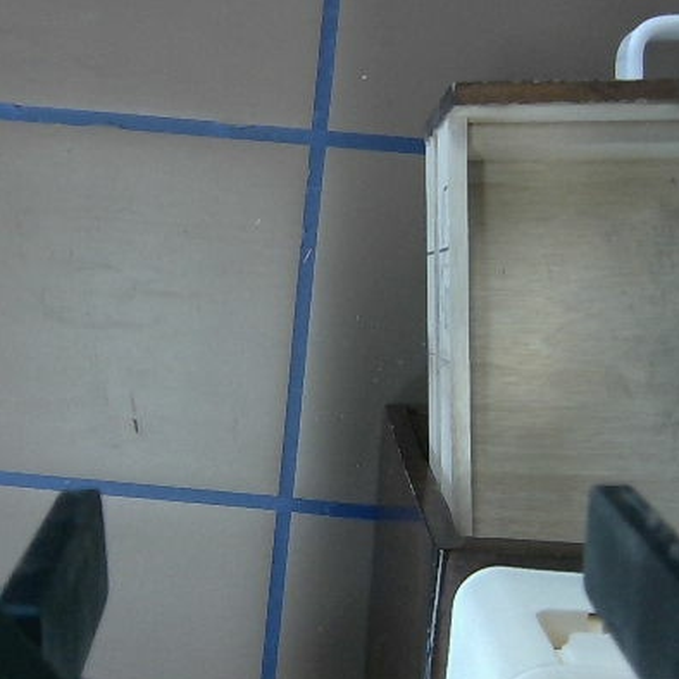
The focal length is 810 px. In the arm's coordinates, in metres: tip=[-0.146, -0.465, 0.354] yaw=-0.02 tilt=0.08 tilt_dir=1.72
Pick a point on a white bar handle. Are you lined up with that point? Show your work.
White bar handle: at (671, 26)
Going straight down, the gripper lands at: (327, 289)
Gap right in the picture: about 0.149 m
Gap up in the picture: about 0.129 m
Picture right, in the arm's axes = (cos(yaw), sin(yaw)) = (cos(-0.02), sin(-0.02)) = (1.000, -0.020)
Picture up, in the arm's axes = (-sin(yaw), cos(yaw)) = (0.020, 1.000)
Move = gap right * picture right + gap up * picture up = 0.149 * (1.000, -0.020) + 0.129 * (0.020, 1.000) = (0.152, 0.126) m
New position = tip + move = (-0.146, -0.465) + (0.152, 0.126) = (0.006, -0.339) m
Length of the move = sqrt(0.152^2 + 0.126^2) = 0.197 m
Lined up (within 0.02 m)? 0.197 >= 0.02, so no
